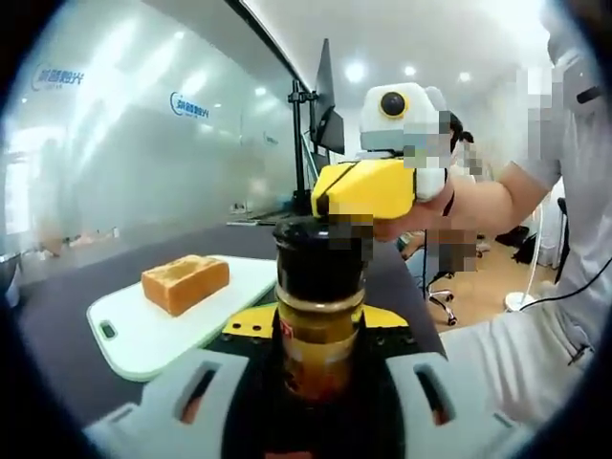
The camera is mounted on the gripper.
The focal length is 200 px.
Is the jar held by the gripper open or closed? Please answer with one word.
Closed

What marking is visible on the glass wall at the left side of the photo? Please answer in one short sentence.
The glass wall bears blue lettering that resembles a logo.

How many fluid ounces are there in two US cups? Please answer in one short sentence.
Two US cups contain 16 US fluid ounces.

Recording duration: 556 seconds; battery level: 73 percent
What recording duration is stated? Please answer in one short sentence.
The stated recording duration is 556 seconds.

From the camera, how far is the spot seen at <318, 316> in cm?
6.9 cm.

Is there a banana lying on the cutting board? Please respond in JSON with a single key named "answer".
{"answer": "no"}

